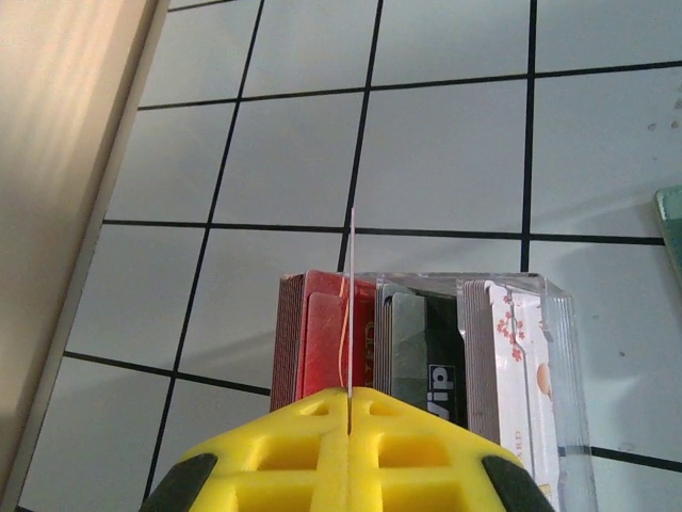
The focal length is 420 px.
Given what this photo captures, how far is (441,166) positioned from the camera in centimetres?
24.7

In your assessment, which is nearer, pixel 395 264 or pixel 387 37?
pixel 395 264

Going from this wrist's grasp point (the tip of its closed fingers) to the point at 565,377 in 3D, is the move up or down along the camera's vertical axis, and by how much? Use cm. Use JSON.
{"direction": "down", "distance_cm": 2.2}

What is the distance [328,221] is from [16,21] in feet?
0.876

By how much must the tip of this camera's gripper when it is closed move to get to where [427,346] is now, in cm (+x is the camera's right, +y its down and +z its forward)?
(3.6, 0.2, 8.1)

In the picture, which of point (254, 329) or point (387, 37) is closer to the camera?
point (254, 329)

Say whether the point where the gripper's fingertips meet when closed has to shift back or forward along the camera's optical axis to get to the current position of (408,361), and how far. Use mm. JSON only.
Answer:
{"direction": "forward", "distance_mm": 79}

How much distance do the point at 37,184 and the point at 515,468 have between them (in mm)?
366

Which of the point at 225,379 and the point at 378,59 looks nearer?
the point at 225,379

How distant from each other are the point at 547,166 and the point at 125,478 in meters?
0.307

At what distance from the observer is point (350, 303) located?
0.170 metres

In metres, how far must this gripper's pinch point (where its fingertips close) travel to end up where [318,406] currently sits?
0.014

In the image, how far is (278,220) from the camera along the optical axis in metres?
0.273

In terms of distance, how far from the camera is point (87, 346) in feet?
0.962

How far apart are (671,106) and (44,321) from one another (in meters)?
0.432

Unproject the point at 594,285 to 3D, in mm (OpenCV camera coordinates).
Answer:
(125, 13, 205)

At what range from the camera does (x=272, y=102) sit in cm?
30.2

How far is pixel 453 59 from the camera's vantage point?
0.265m

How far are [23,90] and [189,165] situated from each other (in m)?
0.129

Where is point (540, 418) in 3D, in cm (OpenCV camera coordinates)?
(8.2, 6.5, 17.0)

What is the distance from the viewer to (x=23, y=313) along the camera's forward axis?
0.307 m

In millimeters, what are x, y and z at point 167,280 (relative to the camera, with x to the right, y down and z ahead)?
(-117, 15, 287)

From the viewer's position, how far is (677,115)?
214 mm

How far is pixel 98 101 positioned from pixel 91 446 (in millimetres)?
272

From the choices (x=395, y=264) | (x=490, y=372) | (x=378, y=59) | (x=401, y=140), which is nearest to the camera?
(x=490, y=372)

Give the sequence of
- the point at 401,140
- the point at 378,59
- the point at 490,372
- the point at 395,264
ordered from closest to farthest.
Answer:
the point at 490,372, the point at 395,264, the point at 401,140, the point at 378,59

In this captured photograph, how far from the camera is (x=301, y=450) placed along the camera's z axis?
0.070 meters
